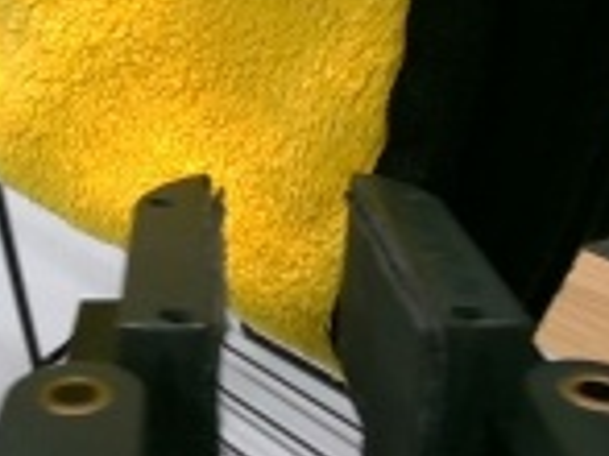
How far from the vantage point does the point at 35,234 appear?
0.458 metres

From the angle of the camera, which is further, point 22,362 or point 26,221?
point 26,221

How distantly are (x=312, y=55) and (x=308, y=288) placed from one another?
3.3 cm

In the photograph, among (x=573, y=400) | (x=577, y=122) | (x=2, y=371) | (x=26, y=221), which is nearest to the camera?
(x=573, y=400)

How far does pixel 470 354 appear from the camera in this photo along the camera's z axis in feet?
0.244

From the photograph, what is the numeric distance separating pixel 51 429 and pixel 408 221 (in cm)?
4.5

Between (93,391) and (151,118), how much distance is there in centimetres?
8.7

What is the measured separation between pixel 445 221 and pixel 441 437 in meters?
0.024

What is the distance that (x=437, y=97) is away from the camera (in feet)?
0.398

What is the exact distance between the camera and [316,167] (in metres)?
0.134

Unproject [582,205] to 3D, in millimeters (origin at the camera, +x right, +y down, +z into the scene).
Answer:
(38, -3, 129)

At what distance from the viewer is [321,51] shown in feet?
0.424

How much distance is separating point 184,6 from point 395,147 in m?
0.041

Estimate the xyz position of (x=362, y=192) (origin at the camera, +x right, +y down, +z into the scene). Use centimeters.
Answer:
(0.6, -0.4, 10.1)

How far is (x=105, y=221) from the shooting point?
154mm

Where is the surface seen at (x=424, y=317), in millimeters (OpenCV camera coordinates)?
(10, 7, 76)

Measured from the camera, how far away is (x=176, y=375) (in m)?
0.072

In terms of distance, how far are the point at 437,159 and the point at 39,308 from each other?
32.8 cm

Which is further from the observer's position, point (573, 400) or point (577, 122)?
point (577, 122)

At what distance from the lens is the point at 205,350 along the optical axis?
7.2 cm

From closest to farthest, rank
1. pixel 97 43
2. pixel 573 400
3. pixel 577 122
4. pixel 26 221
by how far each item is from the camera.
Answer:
pixel 573 400 < pixel 577 122 < pixel 97 43 < pixel 26 221

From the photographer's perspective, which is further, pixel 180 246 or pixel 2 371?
pixel 2 371

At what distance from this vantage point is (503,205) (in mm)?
128
